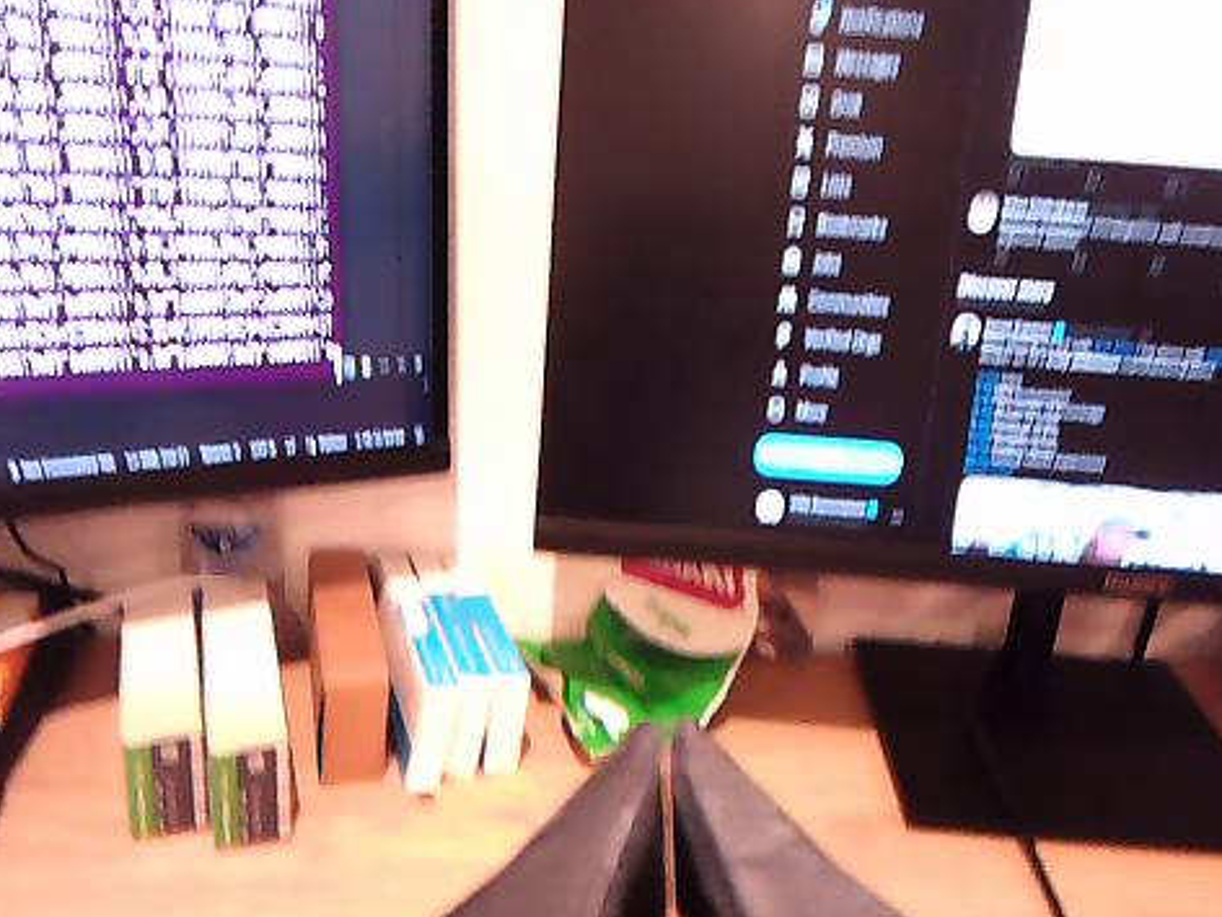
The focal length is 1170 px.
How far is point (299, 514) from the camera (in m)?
0.638
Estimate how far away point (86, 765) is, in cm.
53.5
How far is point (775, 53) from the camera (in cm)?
47.8
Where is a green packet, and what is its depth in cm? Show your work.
Position in the image: (669, 628)
Endpoints: (563, 703), (755, 590)
Apparent size = sqrt((755 - 563)^2 + (703 - 590)^2) = 223 px
Real size: about 11.3 cm
Distance = focal length * real size / apparent size = 1170 * 11.3 / 223 = 59.3 cm
